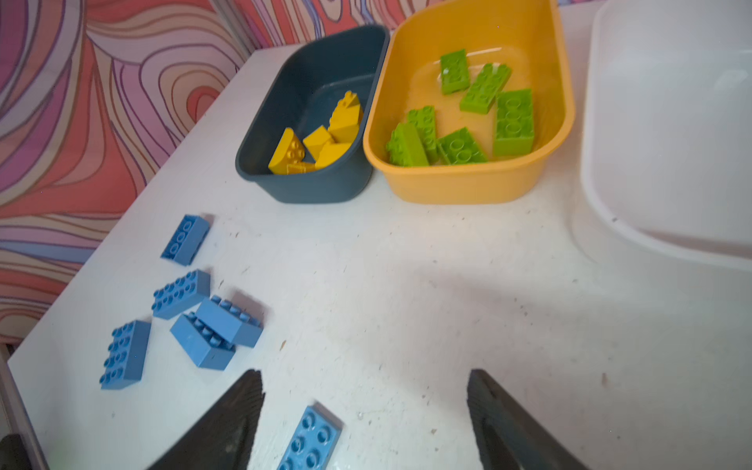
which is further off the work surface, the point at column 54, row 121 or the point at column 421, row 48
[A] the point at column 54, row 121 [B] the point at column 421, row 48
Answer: [A]
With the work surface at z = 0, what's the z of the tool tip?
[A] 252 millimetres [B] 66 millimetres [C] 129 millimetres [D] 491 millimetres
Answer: [C]
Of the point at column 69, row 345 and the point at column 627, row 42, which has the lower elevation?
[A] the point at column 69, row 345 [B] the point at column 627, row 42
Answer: [A]
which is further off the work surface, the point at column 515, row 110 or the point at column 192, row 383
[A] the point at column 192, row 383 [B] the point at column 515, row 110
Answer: [B]
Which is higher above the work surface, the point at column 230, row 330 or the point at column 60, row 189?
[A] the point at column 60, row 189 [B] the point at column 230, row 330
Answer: [A]
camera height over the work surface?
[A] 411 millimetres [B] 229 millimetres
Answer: [B]
